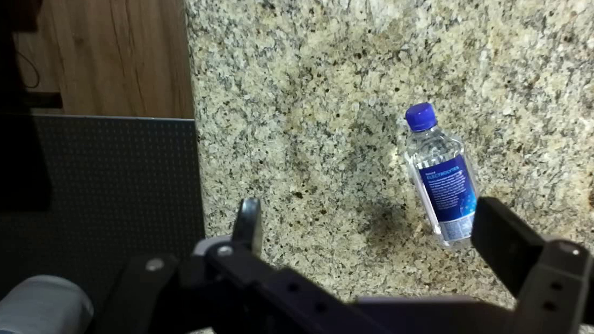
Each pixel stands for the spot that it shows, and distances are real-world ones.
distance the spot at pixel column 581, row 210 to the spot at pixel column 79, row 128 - 59.2 inches
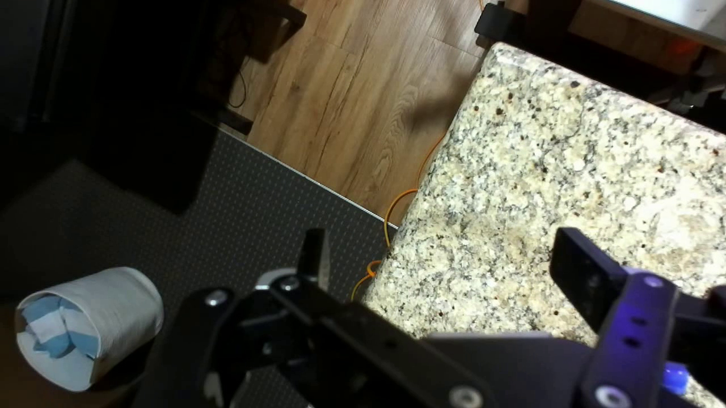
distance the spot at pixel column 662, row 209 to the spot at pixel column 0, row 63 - 43.2 inches
